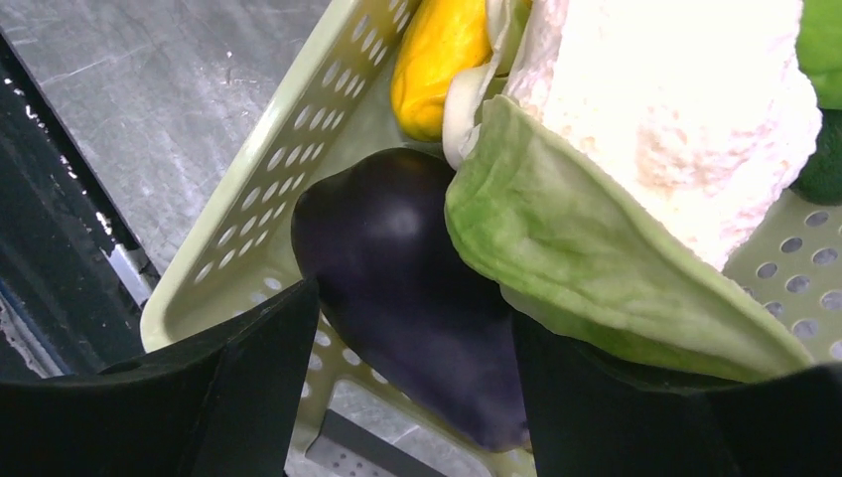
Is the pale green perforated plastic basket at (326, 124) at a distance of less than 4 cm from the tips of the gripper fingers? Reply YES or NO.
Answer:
NO.
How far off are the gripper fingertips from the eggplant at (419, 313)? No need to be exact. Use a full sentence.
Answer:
Right now, the eggplant at (419, 313) is 1 cm from the gripper tips.
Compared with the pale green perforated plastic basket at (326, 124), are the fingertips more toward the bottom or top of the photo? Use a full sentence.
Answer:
The fingertips are closer to the bottom edge than the pale green perforated plastic basket at (326, 124).
